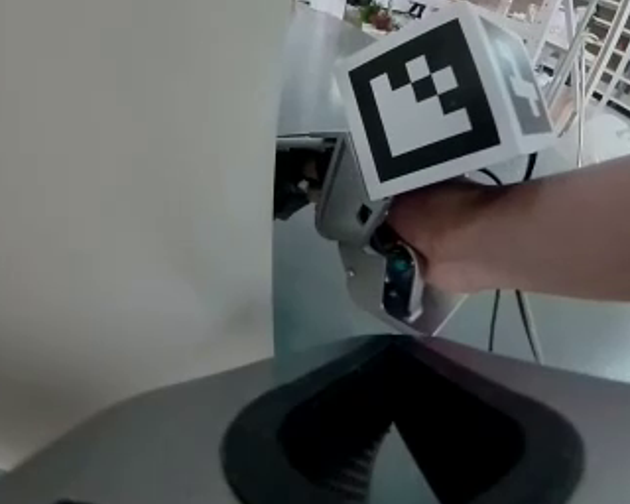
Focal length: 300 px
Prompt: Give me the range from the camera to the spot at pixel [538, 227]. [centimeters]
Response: 11 centimeters

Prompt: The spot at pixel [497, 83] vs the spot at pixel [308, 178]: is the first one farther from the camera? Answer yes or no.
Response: no

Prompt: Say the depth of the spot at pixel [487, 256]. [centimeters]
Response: 14 centimeters

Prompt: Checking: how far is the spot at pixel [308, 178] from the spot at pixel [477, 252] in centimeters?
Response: 11 centimeters

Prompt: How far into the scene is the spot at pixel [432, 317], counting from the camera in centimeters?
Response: 17 centimeters

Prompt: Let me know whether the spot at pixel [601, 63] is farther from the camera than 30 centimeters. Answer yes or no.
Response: yes

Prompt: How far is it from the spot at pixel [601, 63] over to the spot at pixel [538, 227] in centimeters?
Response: 148 centimeters

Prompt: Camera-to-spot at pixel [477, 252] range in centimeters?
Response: 14 centimeters

